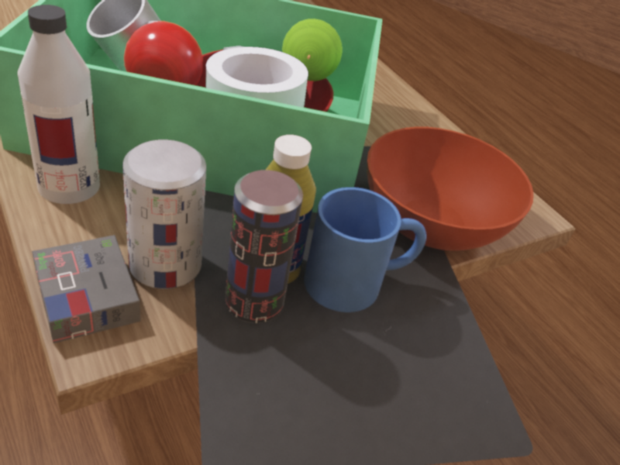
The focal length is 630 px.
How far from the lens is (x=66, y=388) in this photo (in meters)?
0.484

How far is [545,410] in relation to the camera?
54.72 inches

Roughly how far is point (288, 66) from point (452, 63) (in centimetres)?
211.5

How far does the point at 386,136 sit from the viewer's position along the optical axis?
2.282 feet

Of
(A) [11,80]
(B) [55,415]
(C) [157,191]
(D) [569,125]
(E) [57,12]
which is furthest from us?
(D) [569,125]

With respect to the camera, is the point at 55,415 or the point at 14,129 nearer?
the point at 14,129

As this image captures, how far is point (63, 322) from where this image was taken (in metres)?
0.501

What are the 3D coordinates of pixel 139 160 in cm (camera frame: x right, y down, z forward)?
(-13.7, -5.8, 50.8)

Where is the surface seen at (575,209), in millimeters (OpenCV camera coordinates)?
(831, -72, 1982)

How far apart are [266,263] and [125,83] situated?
24.8 centimetres

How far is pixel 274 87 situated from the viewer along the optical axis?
64.5 cm

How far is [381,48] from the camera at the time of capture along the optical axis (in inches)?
104.54

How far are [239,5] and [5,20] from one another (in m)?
0.357

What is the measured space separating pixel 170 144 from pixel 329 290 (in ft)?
0.618

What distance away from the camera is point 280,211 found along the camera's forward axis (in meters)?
0.473

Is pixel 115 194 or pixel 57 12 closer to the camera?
pixel 57 12

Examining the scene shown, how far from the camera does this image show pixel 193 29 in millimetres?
840
